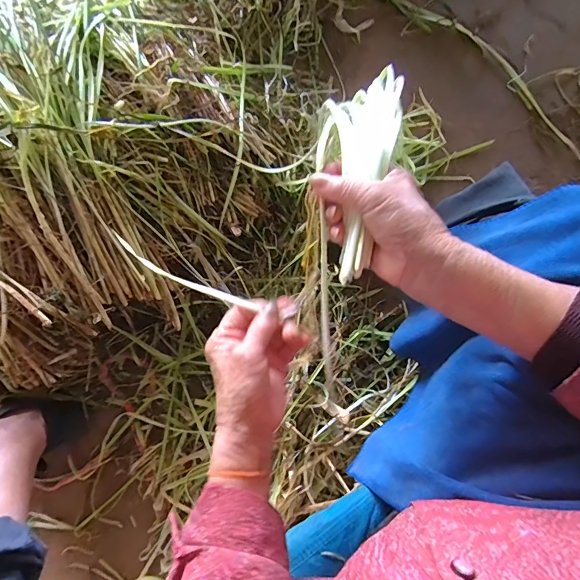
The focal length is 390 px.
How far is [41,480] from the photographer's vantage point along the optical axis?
577 mm

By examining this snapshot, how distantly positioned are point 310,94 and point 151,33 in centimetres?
27.0

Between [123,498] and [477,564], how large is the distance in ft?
1.71

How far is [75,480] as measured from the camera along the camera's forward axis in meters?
0.58

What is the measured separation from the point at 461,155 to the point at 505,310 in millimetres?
494

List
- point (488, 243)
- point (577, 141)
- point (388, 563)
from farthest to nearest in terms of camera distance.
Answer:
point (577, 141), point (488, 243), point (388, 563)

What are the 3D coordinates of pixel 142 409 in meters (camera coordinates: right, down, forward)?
(-0.225, 0.182, 0.594)

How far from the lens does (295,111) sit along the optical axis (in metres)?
0.67

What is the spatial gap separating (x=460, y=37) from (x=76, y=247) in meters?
0.74

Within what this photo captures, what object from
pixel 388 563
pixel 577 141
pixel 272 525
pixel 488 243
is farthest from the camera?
pixel 577 141

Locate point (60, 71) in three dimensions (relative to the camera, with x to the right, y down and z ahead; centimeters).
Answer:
(-27.8, -26.4, 47.1)

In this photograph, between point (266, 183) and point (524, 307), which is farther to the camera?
point (266, 183)

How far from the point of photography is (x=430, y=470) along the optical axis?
1.057 feet

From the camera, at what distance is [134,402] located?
1.940 ft

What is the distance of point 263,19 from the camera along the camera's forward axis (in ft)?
2.26

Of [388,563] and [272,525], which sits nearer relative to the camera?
[388,563]

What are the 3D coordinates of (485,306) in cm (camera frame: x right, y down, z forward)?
(12.8, 1.1, 25.5)

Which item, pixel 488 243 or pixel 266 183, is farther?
pixel 266 183

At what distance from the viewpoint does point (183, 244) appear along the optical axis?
551mm

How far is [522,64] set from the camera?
70.8 cm

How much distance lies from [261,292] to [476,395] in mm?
343

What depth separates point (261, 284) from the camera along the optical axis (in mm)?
591

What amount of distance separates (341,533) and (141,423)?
35.3cm
